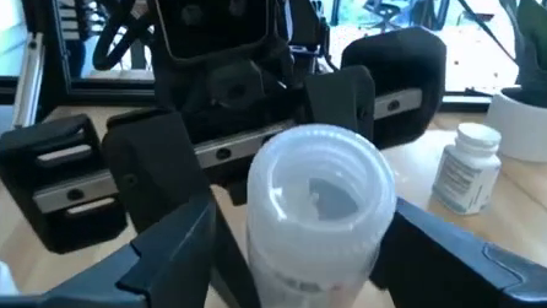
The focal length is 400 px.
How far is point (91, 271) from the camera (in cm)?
6.5
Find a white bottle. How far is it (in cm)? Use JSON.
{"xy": [470, 165], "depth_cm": 38.7}
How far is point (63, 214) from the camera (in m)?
0.159
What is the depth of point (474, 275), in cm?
6.6
